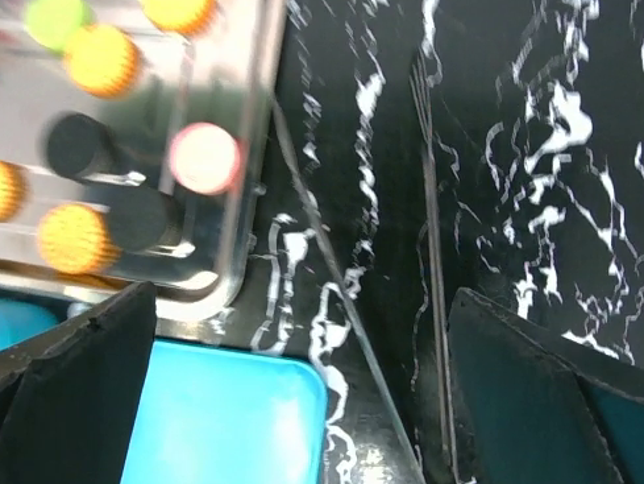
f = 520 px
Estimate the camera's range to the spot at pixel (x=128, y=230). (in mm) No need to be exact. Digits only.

337

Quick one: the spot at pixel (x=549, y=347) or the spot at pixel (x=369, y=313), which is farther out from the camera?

spot at pixel (x=369, y=313)

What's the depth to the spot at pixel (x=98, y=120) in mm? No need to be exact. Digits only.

358

